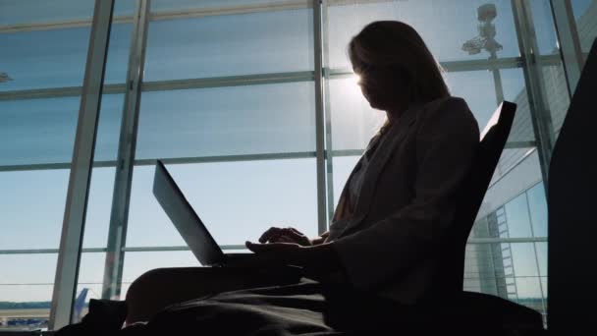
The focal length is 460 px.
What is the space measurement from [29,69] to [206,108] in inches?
67.4

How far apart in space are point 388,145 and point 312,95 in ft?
9.70

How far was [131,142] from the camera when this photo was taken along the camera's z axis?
4.10 metres

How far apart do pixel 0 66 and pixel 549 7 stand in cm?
492

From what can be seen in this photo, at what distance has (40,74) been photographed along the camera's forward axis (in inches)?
168

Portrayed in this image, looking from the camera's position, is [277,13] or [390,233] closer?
[390,233]

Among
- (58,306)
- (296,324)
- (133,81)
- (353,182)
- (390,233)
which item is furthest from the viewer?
(133,81)

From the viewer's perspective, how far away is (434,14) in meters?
4.03

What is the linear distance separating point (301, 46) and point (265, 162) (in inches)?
42.8

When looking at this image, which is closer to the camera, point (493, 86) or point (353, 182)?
point (353, 182)

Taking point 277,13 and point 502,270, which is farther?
point 277,13

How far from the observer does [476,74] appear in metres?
3.89

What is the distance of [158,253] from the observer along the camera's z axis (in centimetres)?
395

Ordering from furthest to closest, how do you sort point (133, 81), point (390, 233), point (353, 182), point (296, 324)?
point (133, 81), point (353, 182), point (390, 233), point (296, 324)

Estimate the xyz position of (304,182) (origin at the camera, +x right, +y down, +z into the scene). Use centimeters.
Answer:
(5, 12, 375)

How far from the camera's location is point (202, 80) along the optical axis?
4.24m

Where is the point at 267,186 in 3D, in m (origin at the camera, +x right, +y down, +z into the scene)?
(-0.27, 0.16, 3.97)

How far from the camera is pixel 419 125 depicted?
1.00 metres

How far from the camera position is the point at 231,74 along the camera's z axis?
4234 mm

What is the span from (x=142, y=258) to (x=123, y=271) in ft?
0.61

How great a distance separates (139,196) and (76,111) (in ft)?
3.21

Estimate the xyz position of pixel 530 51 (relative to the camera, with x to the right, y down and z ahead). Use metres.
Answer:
(1.95, -0.98, 3.85)

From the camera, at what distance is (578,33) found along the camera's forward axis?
3688mm
